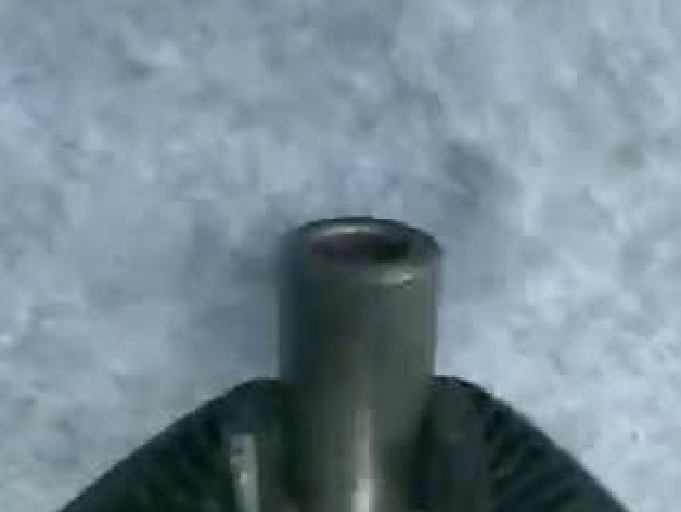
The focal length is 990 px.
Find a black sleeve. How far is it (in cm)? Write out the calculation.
Location: (356, 313)
Edge pixels: (281, 372), (431, 380)
Size in the image = √((431 − 281)² + (380 − 372)²) = 150 px
Real size ≈ 1.7 cm
Depth = focal length × real size / size in the image = 990 × 1.7 / 150 = 11.2 cm
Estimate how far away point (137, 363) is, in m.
0.126
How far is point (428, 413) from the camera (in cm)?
11.4
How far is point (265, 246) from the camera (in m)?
0.121
